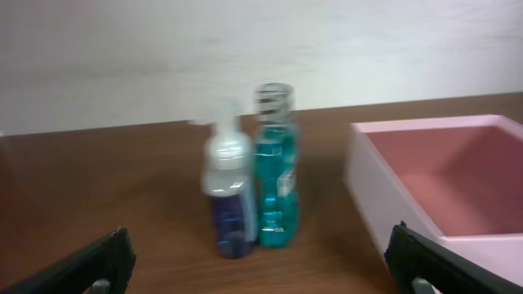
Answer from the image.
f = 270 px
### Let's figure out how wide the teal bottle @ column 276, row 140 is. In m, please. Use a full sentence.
The span of the teal bottle @ column 276, row 140 from edge to edge is 0.04m.

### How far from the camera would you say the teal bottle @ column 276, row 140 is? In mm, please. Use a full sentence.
Measured from the camera, the teal bottle @ column 276, row 140 is 247mm away.

